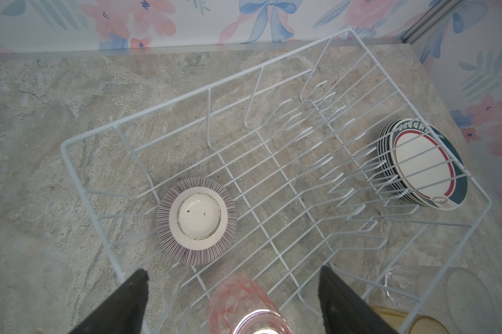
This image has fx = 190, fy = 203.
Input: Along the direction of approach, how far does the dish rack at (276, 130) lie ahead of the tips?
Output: 30.0 centimeters.
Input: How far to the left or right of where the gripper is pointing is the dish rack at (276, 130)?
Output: Right by 9.5 centimeters.
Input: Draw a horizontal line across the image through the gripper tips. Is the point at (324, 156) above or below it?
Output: Above.
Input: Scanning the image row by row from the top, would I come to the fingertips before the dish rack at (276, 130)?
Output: No.
